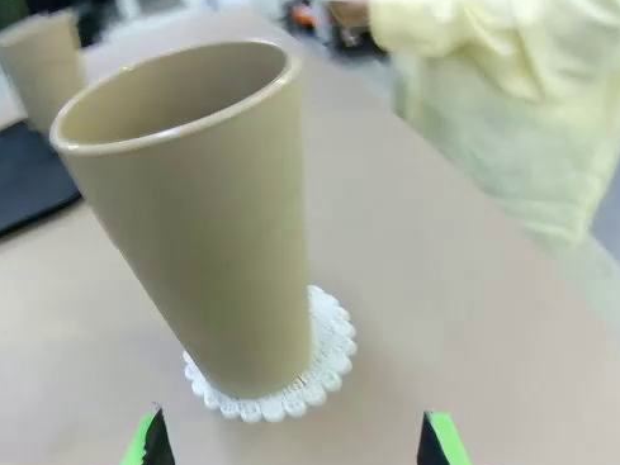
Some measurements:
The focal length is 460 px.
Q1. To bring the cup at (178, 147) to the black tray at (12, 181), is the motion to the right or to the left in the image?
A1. Left

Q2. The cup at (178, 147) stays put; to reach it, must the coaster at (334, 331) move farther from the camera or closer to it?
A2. Closer

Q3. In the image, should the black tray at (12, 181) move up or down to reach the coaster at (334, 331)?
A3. Down

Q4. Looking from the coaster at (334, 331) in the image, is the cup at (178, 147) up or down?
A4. Up

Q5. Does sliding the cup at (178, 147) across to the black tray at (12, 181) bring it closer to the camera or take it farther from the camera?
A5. Farther

